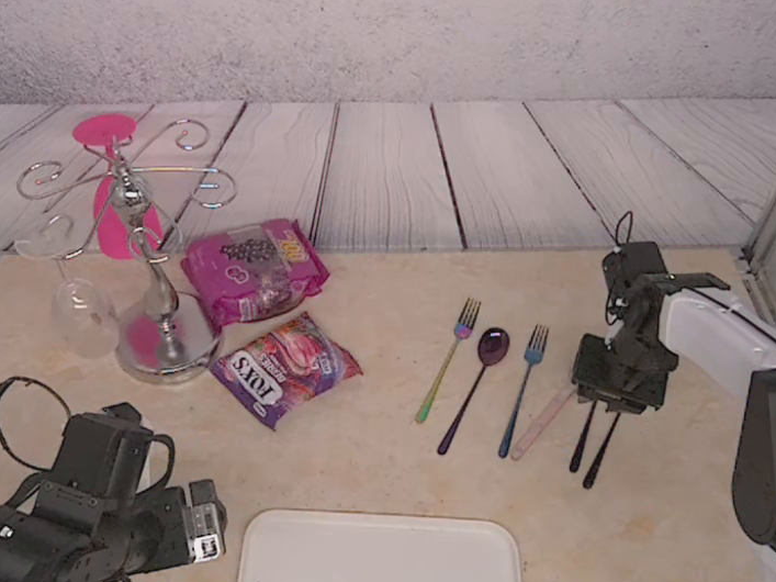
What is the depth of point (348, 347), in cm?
112.5
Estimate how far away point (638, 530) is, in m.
0.948
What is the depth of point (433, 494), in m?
0.982
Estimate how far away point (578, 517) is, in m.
0.956
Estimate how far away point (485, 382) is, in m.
1.083
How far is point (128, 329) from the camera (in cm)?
120.4
